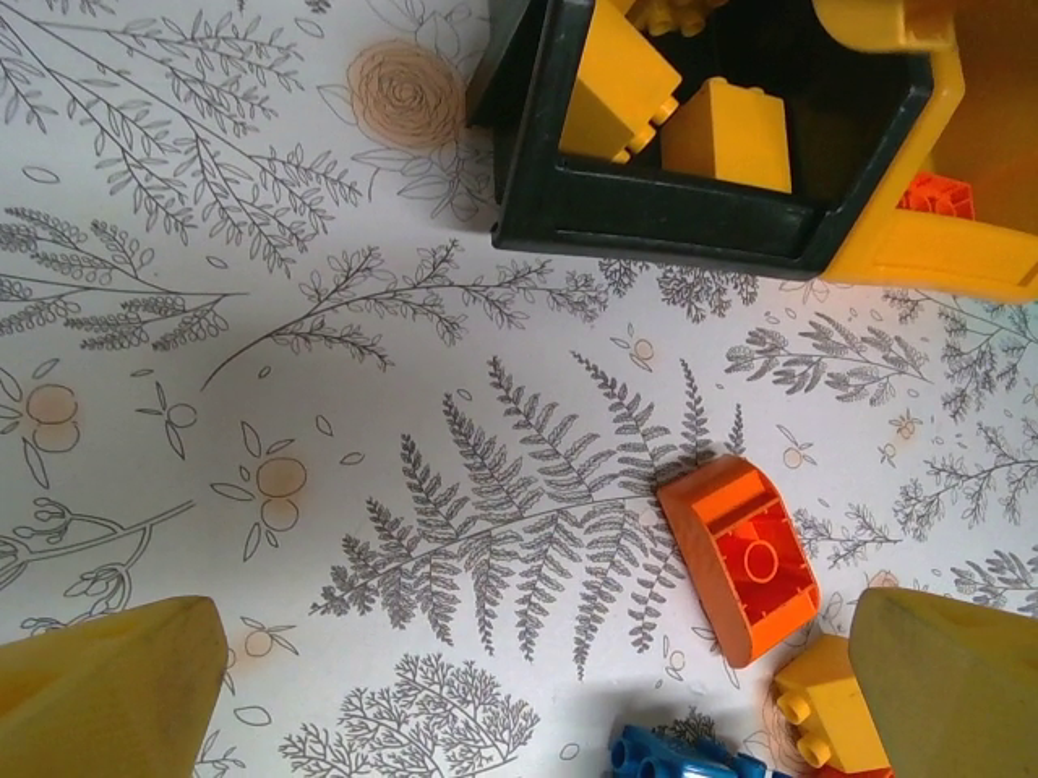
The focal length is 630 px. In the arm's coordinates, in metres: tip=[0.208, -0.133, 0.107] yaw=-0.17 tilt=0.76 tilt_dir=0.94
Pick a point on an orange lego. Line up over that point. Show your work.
Orange lego: pixel (745, 556)
Spot straight below the gripper: (405, 578)
Gap right in the picture ≈ 0.102 m
Gap up in the picture ≈ 0.003 m
Picture right, in the arm's axes = (cos(yaw), sin(yaw)) = (cos(-0.17), sin(-0.17)) = (0.986, -0.169)
Picture up, in the arm's axes = (-sin(yaw), cos(yaw)) = (0.169, 0.986)
Move = gap right * picture right + gap up * picture up = 0.102 * (0.986, -0.169) + 0.003 * (0.169, 0.986) = (0.101, -0.014) m
Target = tip + move = (0.208, -0.133) + (0.101, -0.014) = (0.309, -0.147) m
Length of the move = sqrt(0.101^2 + (-0.014)^2) = 0.102 m
Lined up to begin with (within 0.02 m)? 0.102 >= 0.02, so no
